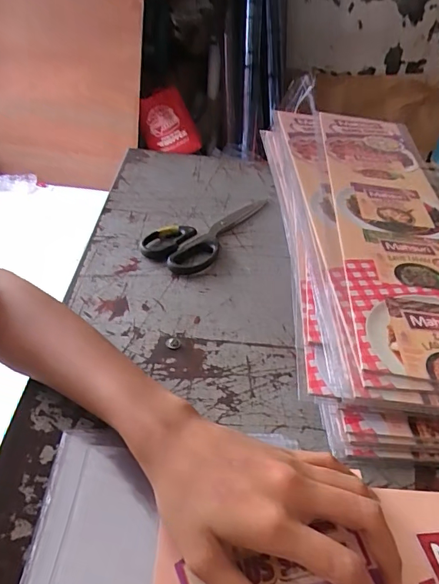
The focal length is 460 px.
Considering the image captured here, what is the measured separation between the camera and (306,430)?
32.0 cm

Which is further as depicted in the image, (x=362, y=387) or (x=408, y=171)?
(x=408, y=171)

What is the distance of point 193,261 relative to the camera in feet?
1.482

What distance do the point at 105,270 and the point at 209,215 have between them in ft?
0.507

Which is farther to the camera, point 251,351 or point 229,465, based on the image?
point 251,351

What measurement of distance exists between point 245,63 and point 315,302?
2206 millimetres

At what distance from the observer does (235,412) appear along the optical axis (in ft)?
1.065

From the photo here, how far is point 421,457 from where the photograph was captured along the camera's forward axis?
0.999 ft

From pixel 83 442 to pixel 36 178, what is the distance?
2.052 m

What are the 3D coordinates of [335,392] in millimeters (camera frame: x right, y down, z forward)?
(78, 68, 307)

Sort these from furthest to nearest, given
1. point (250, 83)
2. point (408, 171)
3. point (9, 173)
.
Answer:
point (250, 83) > point (9, 173) > point (408, 171)

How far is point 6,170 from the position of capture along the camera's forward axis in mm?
2058

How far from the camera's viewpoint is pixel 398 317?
0.348 m

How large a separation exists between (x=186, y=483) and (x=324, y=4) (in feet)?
9.026

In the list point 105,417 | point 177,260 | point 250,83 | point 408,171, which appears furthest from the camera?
point 250,83

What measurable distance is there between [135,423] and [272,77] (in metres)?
2.665

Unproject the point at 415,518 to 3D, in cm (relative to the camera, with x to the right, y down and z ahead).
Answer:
(11.8, 13.7, 27.5)

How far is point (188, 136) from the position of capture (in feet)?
7.031

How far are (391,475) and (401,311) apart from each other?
4.81 inches

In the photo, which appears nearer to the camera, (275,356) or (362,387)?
(362,387)

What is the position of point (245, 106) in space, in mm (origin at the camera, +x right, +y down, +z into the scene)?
(135, -981, 2399)

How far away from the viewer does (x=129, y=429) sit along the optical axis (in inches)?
10.43

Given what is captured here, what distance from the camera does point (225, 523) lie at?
0.728 ft
